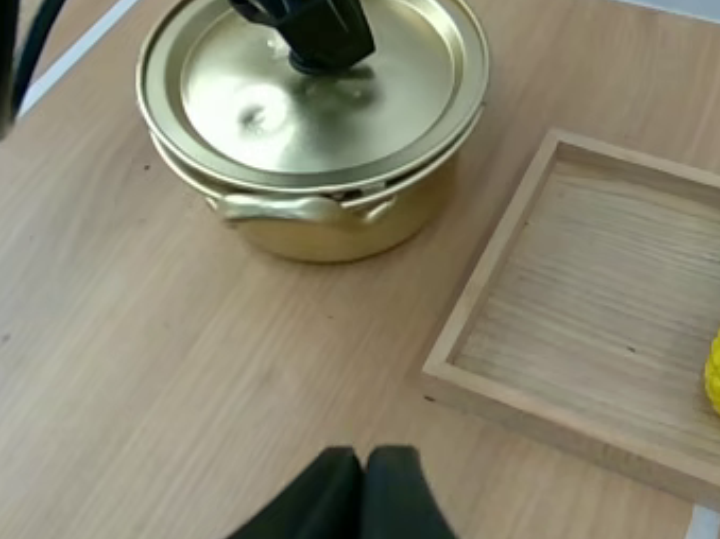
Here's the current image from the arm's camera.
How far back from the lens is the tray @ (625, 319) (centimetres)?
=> 38 cm or so.
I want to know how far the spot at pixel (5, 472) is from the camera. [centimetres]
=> 39 cm or so.
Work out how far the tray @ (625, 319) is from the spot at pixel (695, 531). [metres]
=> Looks like 0.10 m.
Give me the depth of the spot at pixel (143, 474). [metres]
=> That's 0.38 m.
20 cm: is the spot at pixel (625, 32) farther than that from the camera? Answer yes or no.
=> yes
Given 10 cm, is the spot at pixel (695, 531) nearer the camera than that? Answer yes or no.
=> no
